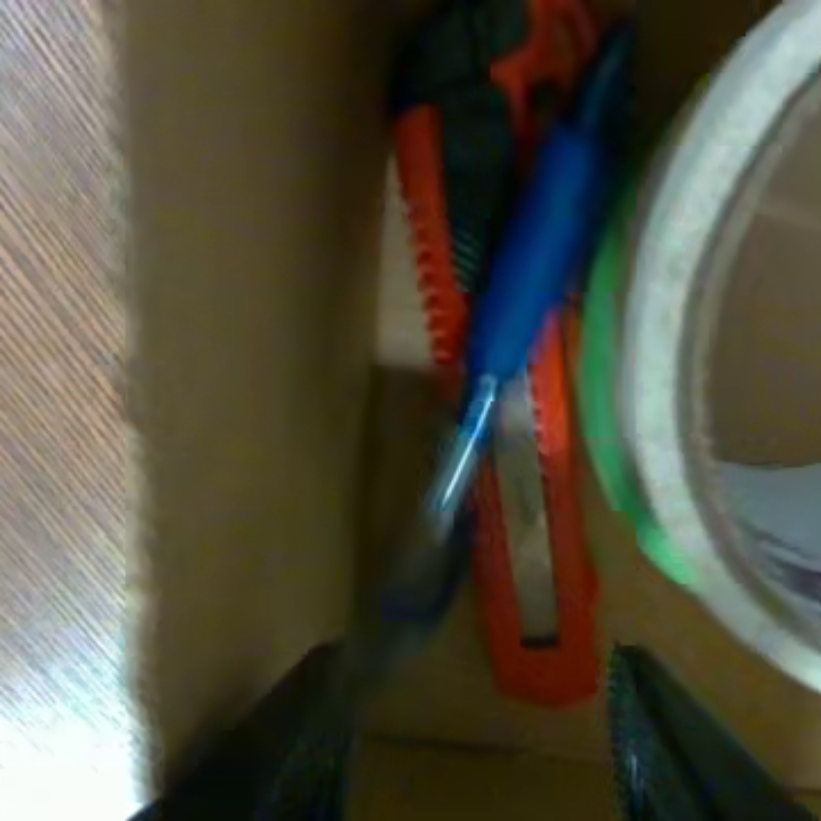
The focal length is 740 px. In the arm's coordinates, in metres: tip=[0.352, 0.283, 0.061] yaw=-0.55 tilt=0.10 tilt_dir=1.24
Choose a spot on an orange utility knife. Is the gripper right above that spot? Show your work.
Orange utility knife: pixel (537, 548)
Going straight down, the gripper lands at: (491, 480)
Error right in the picture ≈ 0.010 m
Error up in the picture ≈ -0.016 m
Picture right, in the arm's axes = (cos(yaw), sin(yaw)) = (cos(-0.55), sin(-0.55)) = (0.853, -0.523)
Picture up, in the arm's axes = (-sin(yaw), cos(yaw)) = (0.523, 0.853)
Move = error right · picture right + error up · picture up = 0.010 · (0.853, -0.523) + (-0.016) · (0.523, 0.853) = (0.000, -0.019) m
New position = tip + move = (0.352, 0.283) + (0.000, -0.019) = (0.352, 0.264) m
Distance to move = √(0.000² + (-0.019)²) = 0.019 m
Lined up (within 0.02 m)? 0.019 < 0.02, so yes
